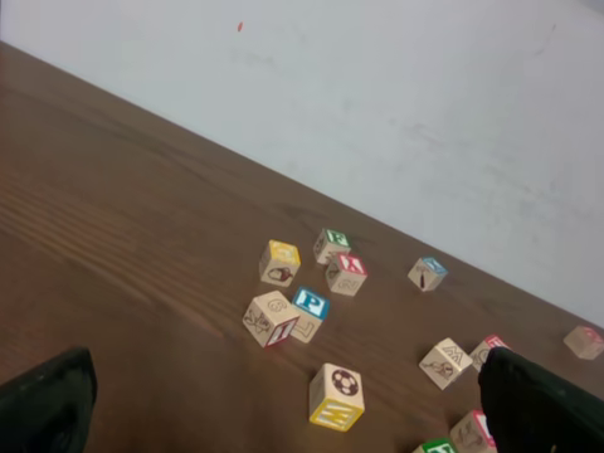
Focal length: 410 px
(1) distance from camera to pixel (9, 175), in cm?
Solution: 36.7 cm.
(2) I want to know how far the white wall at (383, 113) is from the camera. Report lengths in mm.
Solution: 573 mm.
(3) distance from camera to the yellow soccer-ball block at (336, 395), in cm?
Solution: 28.2 cm.
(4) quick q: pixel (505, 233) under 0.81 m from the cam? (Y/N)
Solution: Y.
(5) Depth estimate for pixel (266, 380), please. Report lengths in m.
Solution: 0.304 m.
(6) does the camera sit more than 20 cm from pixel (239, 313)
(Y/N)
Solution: Y.
